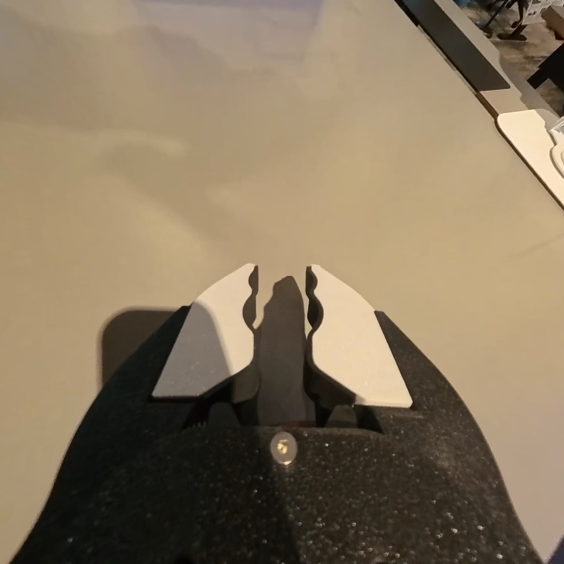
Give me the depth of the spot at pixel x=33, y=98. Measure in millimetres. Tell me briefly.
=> Looking through the camera, the spot at pixel x=33, y=98 is about 168 millimetres away.
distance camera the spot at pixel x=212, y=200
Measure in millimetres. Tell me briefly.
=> The spot at pixel x=212, y=200 is at a depth of 176 millimetres.
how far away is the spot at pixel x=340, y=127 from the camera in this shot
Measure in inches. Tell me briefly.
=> The camera sees the spot at pixel x=340, y=127 at a depth of 9.5 inches.
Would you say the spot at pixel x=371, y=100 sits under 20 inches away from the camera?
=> yes
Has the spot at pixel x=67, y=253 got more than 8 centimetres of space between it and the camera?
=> yes
